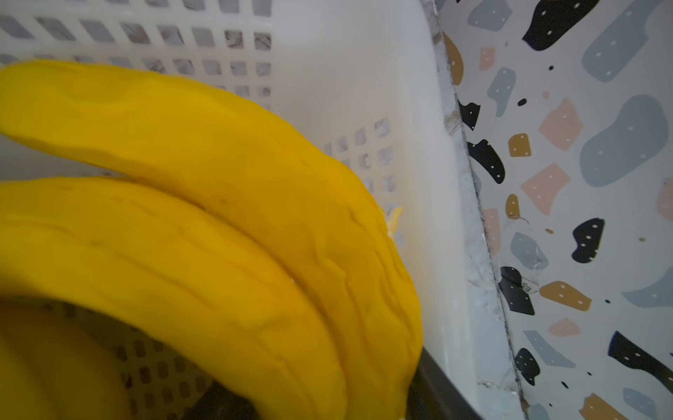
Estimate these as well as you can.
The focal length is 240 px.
Determine the vertical component, in the gripper camera image, of the bright yellow banana at column 162, row 128's offset from the gripper's pointing line. Use millimetres.
Answer:
up 78
sideways move needed to align with the bright yellow banana at column 162, row 128? Use millimetres.
Answer:
left 46
